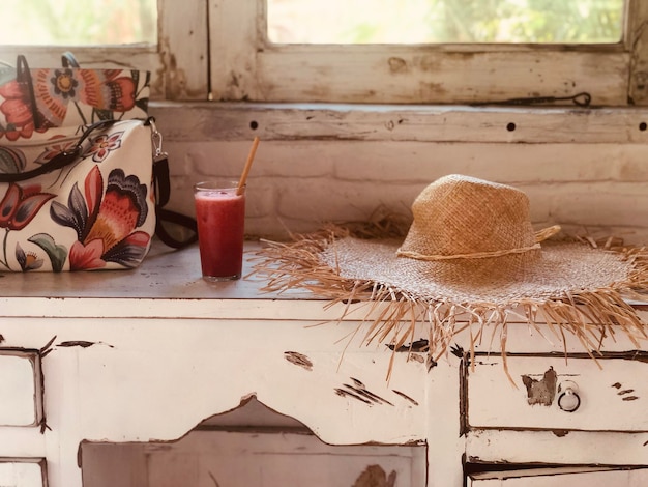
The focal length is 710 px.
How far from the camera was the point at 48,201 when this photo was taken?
3.40ft

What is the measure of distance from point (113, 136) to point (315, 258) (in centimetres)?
36

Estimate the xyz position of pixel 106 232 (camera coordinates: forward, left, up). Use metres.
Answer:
(1.05, 0.32, 0.02)

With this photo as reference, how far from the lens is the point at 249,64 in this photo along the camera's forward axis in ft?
4.46

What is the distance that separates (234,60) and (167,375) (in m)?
0.66

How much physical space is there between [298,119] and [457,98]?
313mm

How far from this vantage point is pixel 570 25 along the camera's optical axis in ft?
4.44

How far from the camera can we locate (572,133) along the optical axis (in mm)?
1268

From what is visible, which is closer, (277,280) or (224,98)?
(277,280)

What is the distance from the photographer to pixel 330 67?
1.36 metres

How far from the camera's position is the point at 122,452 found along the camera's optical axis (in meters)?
1.28

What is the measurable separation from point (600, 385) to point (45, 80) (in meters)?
0.93

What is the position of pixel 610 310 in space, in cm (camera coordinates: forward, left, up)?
(89, -36, -8)

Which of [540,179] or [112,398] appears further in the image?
[540,179]

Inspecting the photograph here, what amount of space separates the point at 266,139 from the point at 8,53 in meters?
0.54

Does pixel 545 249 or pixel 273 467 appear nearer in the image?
pixel 545 249

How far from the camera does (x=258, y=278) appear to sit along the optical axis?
1.02 metres

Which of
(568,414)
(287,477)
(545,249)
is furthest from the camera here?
(287,477)

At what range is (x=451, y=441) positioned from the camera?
37.7 inches

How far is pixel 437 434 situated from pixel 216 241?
0.40 metres

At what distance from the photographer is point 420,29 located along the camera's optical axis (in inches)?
53.5

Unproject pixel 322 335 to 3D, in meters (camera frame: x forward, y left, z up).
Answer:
(0.94, 0.00, -0.12)

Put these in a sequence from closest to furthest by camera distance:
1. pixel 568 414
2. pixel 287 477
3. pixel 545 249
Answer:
pixel 568 414
pixel 545 249
pixel 287 477
